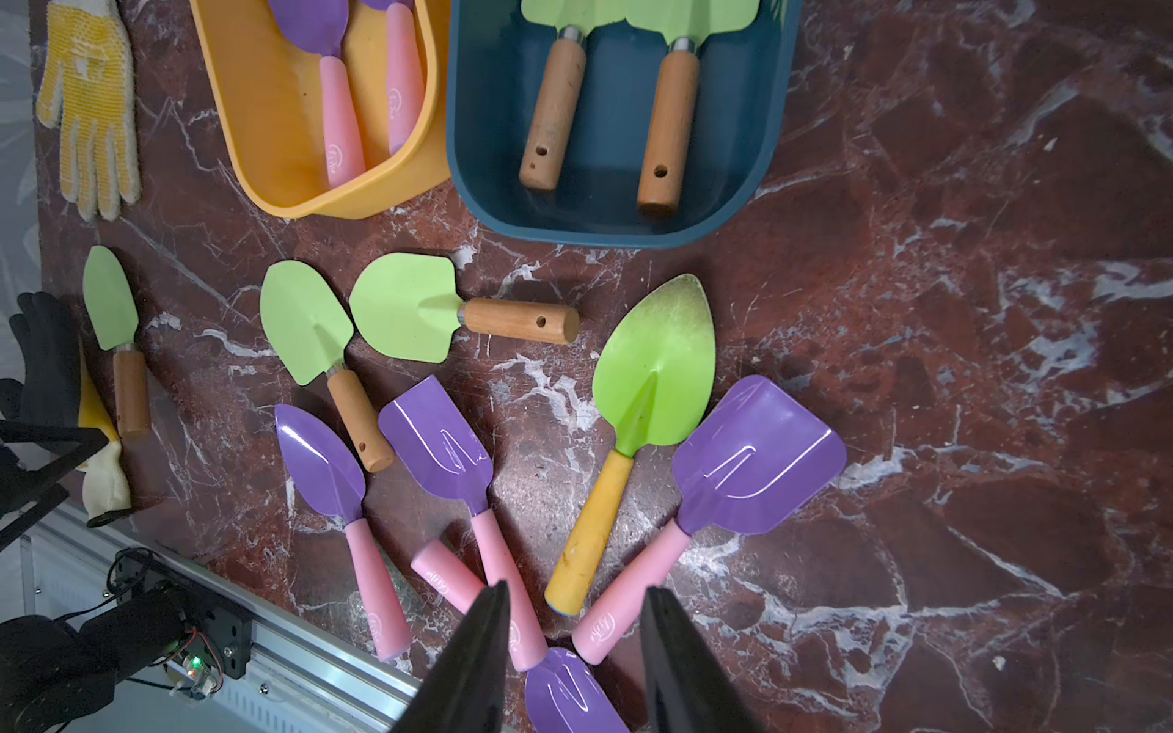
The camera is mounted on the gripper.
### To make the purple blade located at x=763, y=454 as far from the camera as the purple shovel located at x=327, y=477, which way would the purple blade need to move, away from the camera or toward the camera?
Away from the camera

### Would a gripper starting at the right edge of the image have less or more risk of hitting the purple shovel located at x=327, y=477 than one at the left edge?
Less

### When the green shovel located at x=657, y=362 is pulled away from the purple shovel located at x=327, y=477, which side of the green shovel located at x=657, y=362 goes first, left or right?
Right

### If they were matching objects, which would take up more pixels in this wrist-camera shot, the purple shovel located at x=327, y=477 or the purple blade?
The purple blade

